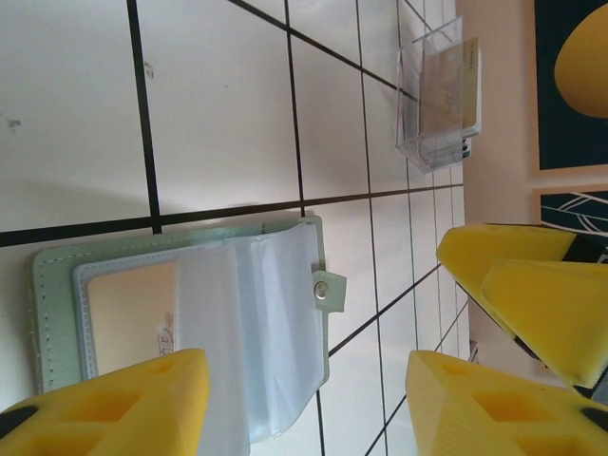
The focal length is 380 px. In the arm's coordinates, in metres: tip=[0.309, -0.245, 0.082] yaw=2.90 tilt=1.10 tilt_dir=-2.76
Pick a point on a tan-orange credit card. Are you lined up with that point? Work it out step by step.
Tan-orange credit card: pixel (128, 318)
Going straight down, the gripper lands at: (145, 338)
Gap right in the picture: about -0.006 m
Gap up in the picture: about 0.007 m
Picture right, in the arm's axes = (cos(yaw), sin(yaw)) = (cos(2.90), sin(2.90)) = (-0.971, 0.239)
Picture up, in the arm's axes = (-sin(yaw), cos(yaw)) = (-0.239, -0.971)
Move = gap right * picture right + gap up * picture up = -0.006 * (-0.971, 0.239) + 0.007 * (-0.239, -0.971) = (0.004, -0.008) m
Goal = tip + move = (0.309, -0.245) + (0.004, -0.008) = (0.313, -0.253) m
Distance to move = sqrt(0.004^2 + (-0.008)^2) = 0.009 m
Lined up (within 0.02 m)? 0.009 < 0.02, so yes
